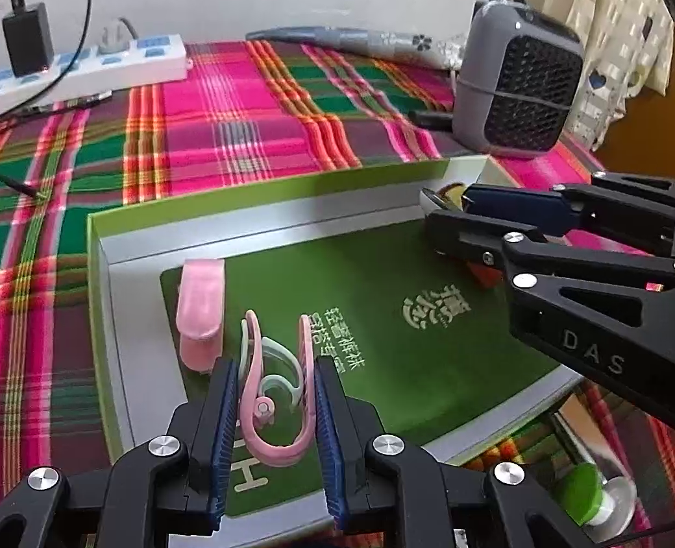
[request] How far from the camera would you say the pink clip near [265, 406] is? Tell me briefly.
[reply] Depth: 0.105 meters.
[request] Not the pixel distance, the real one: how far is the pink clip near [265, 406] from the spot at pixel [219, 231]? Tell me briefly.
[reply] It comes to 0.111 meters.
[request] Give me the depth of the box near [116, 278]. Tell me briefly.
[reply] Around 0.170 meters.
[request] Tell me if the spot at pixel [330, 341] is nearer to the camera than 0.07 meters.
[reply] No.
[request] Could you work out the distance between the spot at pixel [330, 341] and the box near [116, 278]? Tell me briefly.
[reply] Around 0.105 meters, point to point.
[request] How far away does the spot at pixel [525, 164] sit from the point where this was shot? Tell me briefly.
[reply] That's 0.329 meters.
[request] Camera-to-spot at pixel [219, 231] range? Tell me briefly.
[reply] Around 0.191 meters.
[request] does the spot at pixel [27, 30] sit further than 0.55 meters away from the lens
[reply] No.
